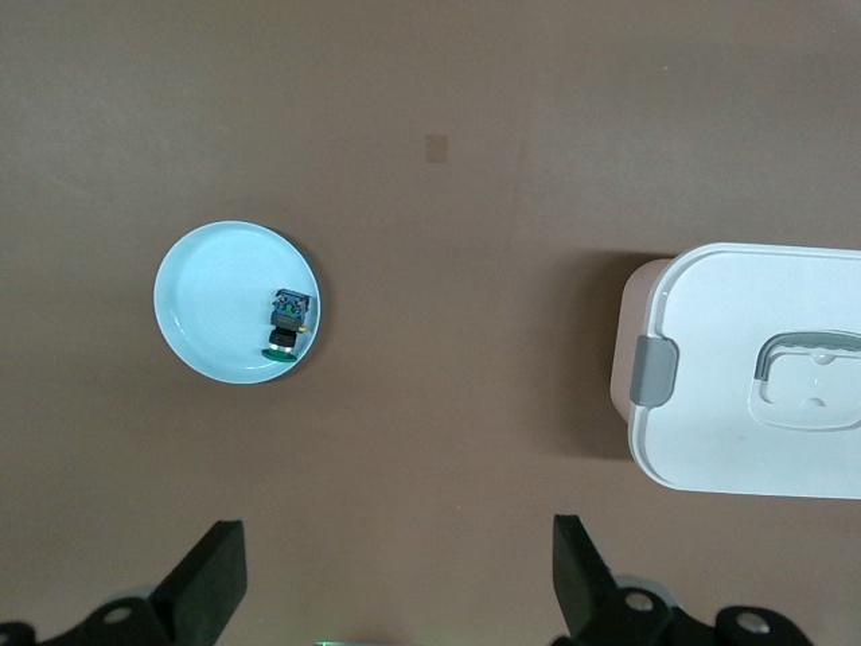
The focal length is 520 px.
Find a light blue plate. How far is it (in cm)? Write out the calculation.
Pixel: (219, 279)
Opposite edges: (154, 302), (319, 302)
Apparent size = 319 - 154 = 165 px
True size: about 18.5 cm
Distance from the camera = focal length * true size / apparent size = 520 * 18.5 / 165 = 58.3 cm
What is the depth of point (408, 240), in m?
0.59
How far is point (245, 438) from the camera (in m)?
0.64
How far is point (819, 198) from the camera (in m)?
0.60
